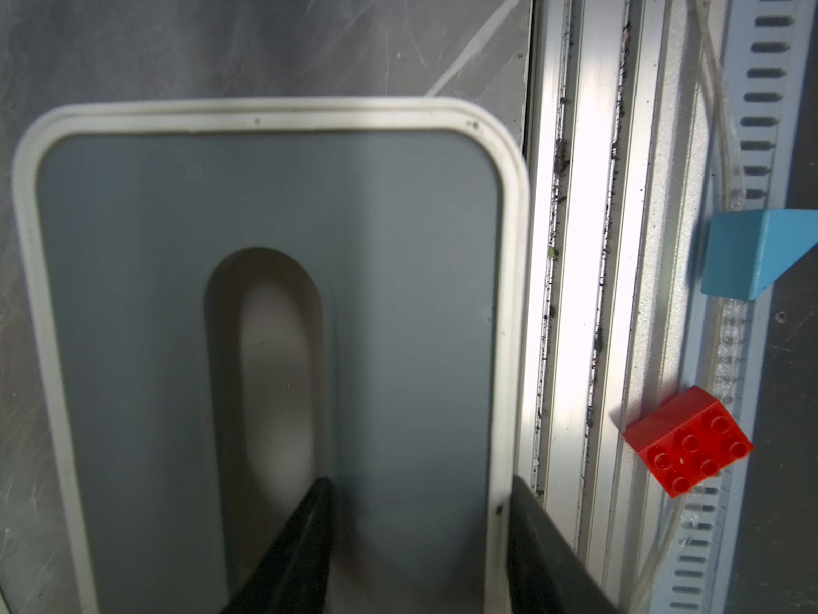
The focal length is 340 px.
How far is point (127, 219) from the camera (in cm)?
7.8
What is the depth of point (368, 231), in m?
0.074
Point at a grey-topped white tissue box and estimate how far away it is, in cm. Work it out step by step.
Position in the image: (153, 266)
Edges: (39, 355), (518, 355)
Apparent size = 518 - 39 = 479 px
Real size: about 11.4 cm
Distance from the camera = focal length * real size / apparent size = 340 * 11.4 / 479 = 8.1 cm
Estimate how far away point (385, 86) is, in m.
0.185
